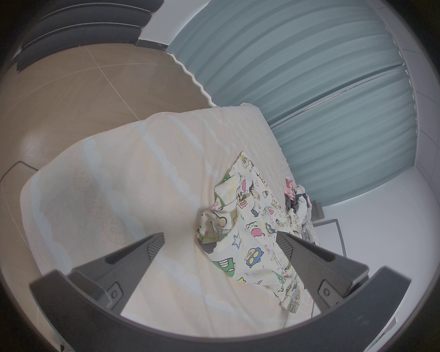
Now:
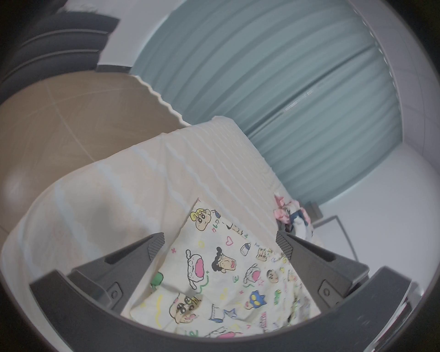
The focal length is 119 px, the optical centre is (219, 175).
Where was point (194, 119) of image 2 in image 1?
[222, 102]
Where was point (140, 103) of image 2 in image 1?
[176, 80]
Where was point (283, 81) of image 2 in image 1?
[310, 82]
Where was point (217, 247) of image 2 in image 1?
[251, 182]
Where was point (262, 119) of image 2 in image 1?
[285, 113]
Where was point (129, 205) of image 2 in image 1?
[213, 137]
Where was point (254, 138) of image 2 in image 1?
[275, 129]
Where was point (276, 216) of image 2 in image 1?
[285, 191]
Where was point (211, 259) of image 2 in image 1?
[249, 185]
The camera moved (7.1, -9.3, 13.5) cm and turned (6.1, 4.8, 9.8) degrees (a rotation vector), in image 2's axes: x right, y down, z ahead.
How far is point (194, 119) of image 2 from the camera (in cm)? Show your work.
Same point in image 1: (222, 102)
Lens distortion: too large to triangulate
Depth ≈ 124.7 cm
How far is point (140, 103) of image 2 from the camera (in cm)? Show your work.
Same point in image 1: (176, 80)
Lens distortion: too large to triangulate
Depth ≈ 88.2 cm
